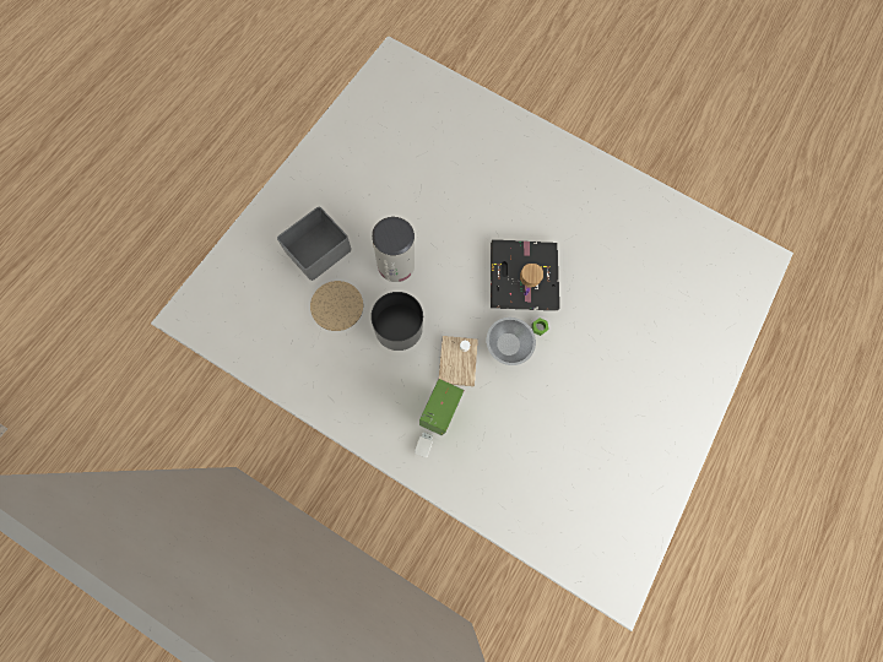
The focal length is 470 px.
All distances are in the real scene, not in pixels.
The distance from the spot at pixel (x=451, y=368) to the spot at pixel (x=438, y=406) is 13.5 centimeters.
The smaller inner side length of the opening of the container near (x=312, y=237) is 7.6 centimeters.
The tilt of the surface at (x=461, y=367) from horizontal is 0°.
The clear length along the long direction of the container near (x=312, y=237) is 8.9 centimeters.
